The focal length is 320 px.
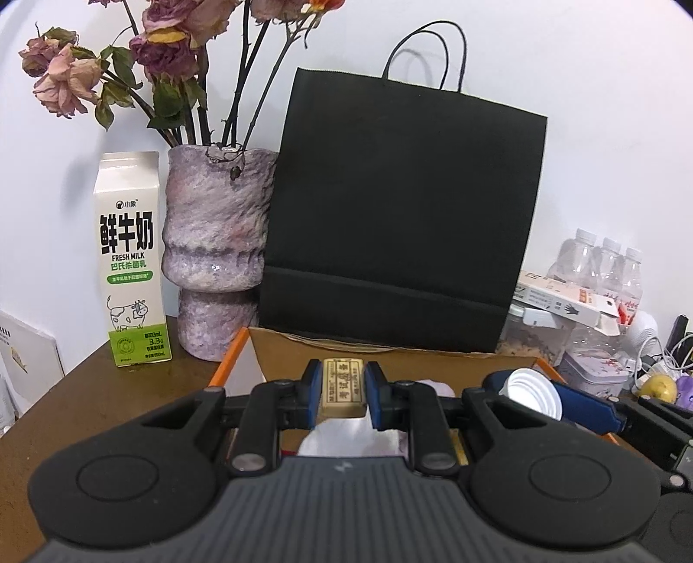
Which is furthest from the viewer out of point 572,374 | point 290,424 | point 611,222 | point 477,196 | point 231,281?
point 611,222

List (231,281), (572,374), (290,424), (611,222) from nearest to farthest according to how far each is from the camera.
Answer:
(290,424) < (231,281) < (572,374) < (611,222)

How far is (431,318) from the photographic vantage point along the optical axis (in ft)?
1.032

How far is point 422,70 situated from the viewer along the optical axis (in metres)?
0.335

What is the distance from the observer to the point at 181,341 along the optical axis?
356mm

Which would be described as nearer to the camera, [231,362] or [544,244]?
[231,362]

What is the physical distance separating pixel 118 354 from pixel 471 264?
38.9 centimetres

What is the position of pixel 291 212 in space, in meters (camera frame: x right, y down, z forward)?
(-0.050, -0.071, 0.294)

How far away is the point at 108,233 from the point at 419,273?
0.311 metres

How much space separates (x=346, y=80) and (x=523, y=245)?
23.1 centimetres

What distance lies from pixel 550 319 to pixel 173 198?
0.419m

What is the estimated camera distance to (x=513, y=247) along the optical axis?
0.283 meters

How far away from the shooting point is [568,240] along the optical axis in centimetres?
38.8

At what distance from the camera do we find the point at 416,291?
1.013ft

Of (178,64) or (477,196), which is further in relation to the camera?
(477,196)

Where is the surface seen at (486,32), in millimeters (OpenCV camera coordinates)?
(192, -348, 303)

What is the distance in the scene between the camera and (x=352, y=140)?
0.892 ft

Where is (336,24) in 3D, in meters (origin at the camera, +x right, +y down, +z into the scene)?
(-0.011, -0.344, 0.316)

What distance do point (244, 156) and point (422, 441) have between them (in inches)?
11.03

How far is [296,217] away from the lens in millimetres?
295

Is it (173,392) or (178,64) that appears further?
(173,392)

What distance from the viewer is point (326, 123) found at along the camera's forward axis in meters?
0.268

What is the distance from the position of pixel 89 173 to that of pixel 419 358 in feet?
1.898
